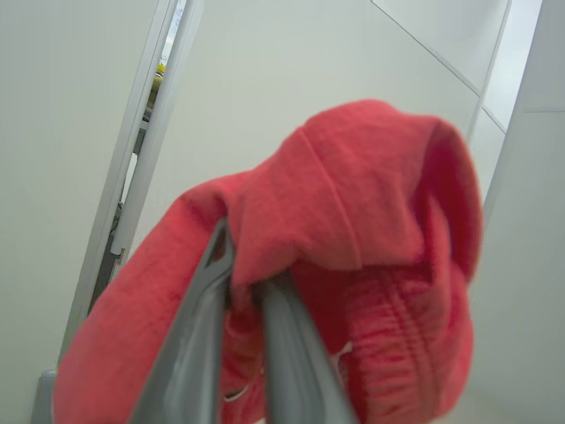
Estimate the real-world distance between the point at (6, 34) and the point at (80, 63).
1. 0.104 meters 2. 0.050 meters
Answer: 1. 0.104 meters
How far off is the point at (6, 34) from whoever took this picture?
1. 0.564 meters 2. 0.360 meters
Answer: 2. 0.360 meters
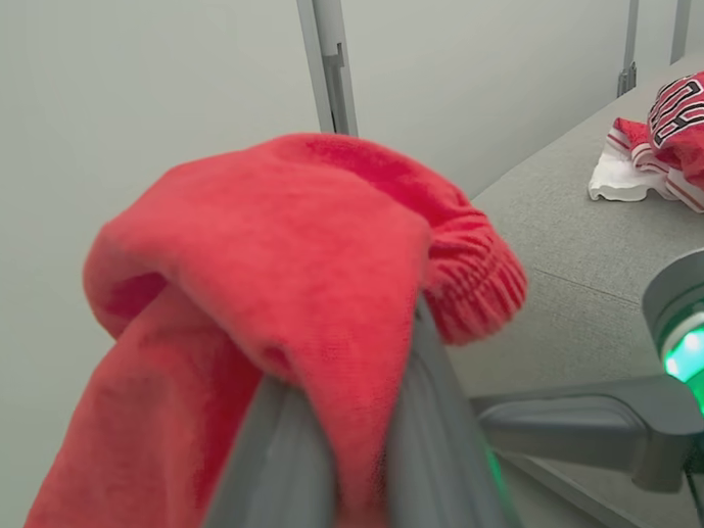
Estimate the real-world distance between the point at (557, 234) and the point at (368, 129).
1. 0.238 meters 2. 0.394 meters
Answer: 2. 0.394 meters
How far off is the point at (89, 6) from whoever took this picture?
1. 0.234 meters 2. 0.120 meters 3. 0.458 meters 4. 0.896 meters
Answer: 3. 0.458 meters
